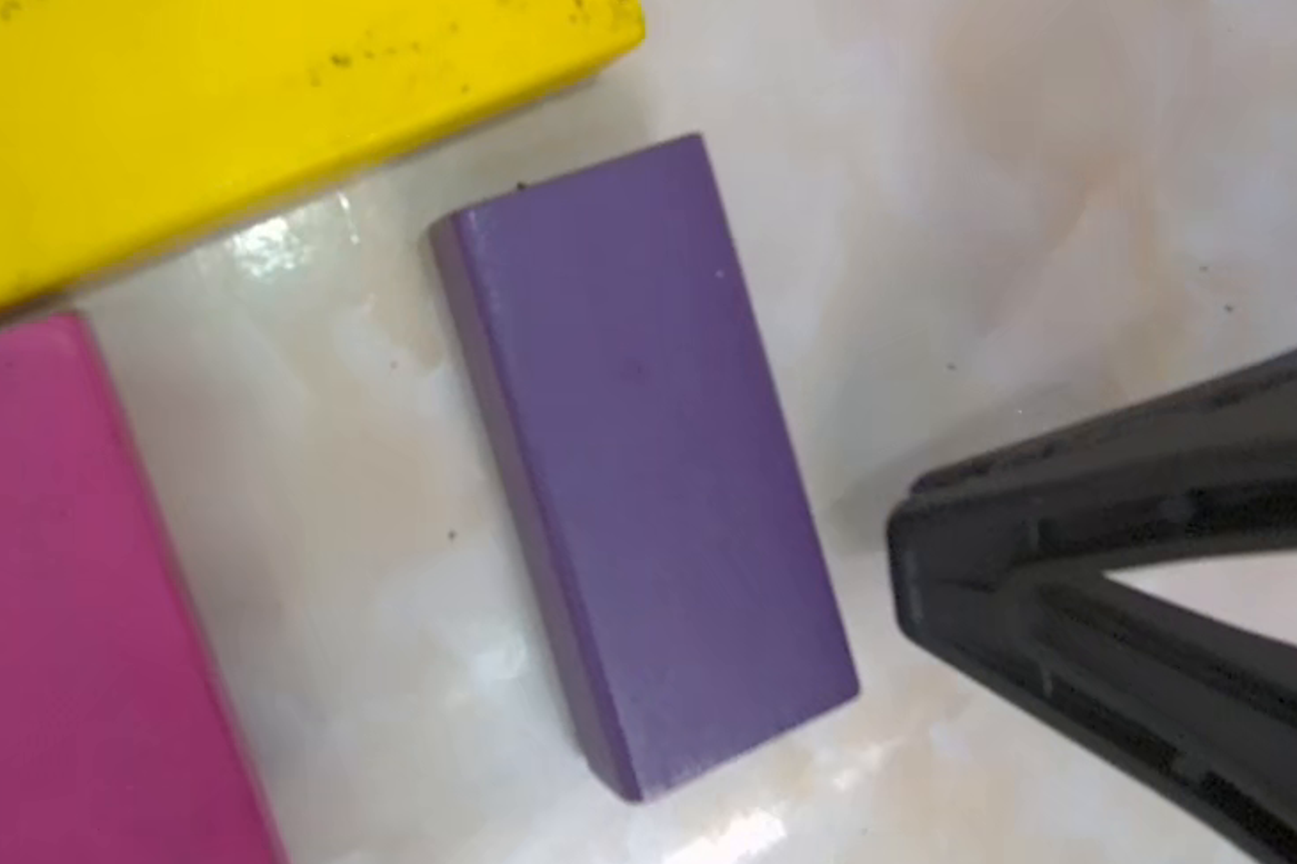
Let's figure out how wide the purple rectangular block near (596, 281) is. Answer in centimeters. My estimate is 3.0 cm.
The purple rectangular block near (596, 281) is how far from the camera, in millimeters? Its depth is about 121 mm.
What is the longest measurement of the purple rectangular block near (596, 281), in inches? Best guess, 2.3 in.
